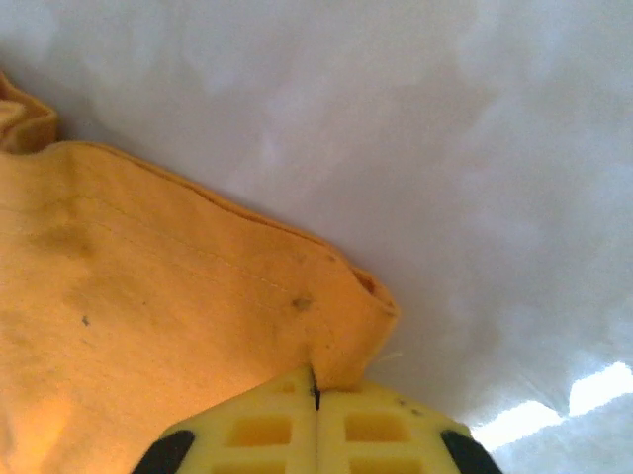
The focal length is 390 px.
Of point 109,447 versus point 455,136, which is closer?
point 455,136

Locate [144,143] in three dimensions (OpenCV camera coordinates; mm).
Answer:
(-41, -23, 93)

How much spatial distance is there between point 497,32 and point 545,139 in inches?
0.77

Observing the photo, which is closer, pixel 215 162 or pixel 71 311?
pixel 215 162

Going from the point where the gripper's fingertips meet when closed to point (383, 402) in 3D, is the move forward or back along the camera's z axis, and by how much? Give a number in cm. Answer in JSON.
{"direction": "back", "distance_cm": 2.0}

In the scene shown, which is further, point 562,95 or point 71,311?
point 71,311

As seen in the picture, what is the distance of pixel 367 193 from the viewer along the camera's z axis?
0.079 metres

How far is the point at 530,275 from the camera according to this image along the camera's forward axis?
0.239 ft

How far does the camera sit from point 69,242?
11.0 centimetres

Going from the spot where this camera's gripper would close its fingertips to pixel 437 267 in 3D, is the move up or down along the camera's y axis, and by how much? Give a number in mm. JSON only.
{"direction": "up", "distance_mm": 30}

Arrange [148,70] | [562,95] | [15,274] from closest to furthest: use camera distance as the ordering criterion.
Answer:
[562,95]
[148,70]
[15,274]

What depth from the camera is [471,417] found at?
0.279 feet

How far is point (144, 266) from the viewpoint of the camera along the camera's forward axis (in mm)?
105

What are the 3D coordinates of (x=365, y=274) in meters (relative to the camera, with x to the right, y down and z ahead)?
(0.010, 0.007, 0.082)

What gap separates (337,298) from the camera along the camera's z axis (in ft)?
0.281

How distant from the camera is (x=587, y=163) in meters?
0.065

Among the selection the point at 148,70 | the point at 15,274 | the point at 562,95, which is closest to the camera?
the point at 562,95

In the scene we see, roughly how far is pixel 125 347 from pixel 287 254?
6.6 centimetres

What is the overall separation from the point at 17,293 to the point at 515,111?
0.486 feet

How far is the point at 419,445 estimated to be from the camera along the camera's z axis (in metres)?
0.059

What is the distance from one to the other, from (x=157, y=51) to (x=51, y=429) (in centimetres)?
14.3

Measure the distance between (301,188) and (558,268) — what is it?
0.170 feet

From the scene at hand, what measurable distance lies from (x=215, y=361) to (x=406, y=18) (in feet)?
0.305

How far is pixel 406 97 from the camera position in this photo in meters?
0.071

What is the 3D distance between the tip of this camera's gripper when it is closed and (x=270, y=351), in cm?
1.5

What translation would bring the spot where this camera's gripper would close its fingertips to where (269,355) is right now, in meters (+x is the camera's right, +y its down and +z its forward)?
(-0.013, -0.006, 0.006)

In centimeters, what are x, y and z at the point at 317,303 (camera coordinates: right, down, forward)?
(0.0, 1.4, 8.9)
